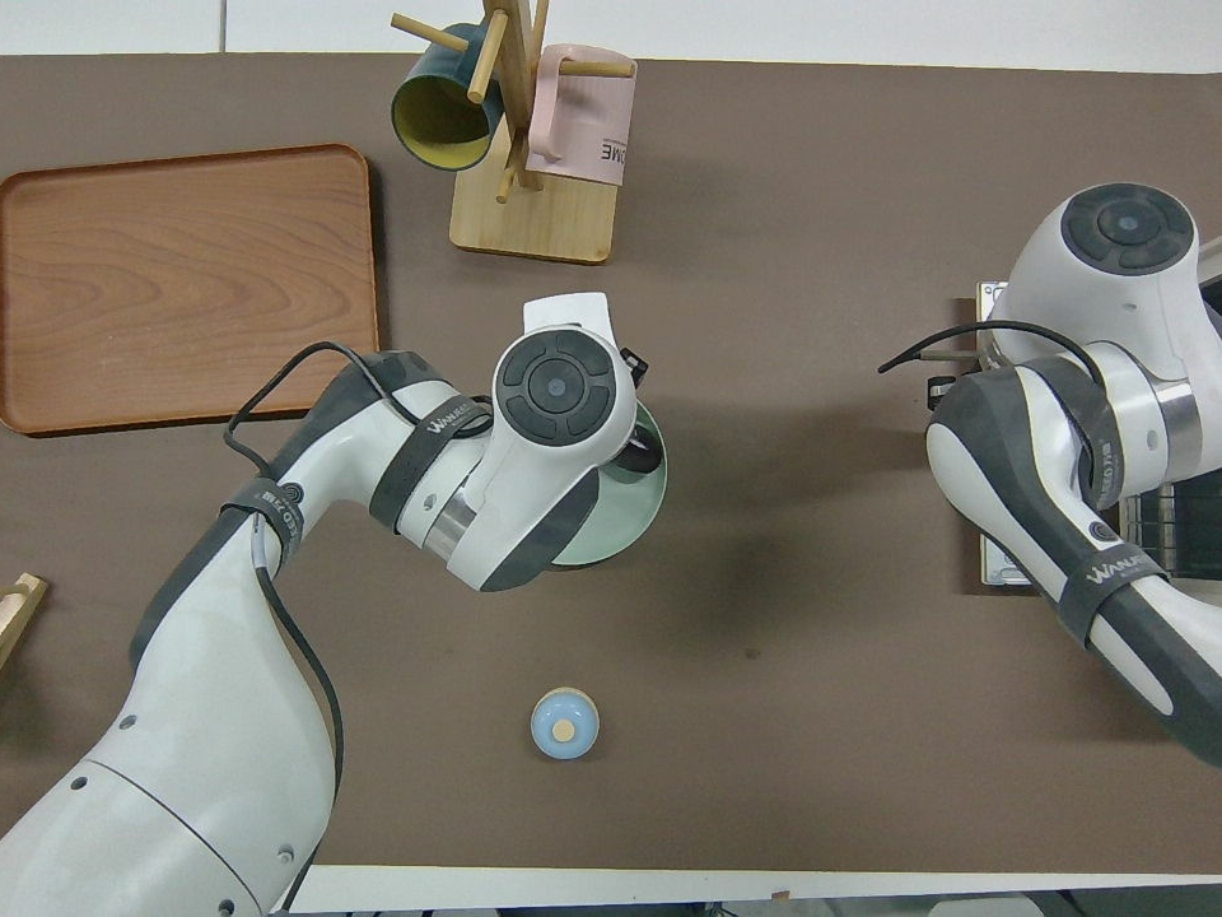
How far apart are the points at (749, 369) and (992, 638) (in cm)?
34.9
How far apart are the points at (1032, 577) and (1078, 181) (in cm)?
57.0
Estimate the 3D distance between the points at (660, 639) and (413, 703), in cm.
24.5
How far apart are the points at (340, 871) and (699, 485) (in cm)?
49.7
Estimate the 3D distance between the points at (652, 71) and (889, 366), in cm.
37.9
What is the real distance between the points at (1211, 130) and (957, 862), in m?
0.77
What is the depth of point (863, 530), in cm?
84.5
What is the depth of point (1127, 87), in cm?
88.7
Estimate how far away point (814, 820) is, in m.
0.82
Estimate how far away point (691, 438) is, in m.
0.85
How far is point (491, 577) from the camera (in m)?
0.54
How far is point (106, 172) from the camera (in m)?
0.88
